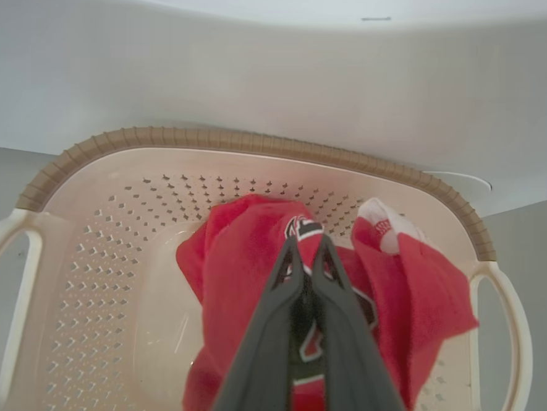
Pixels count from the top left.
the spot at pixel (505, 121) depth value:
0.190 m.
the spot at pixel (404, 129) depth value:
0.219 m.
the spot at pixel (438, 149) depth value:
0.234 m.
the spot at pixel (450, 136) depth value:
0.219 m.
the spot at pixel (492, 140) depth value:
0.215 m.
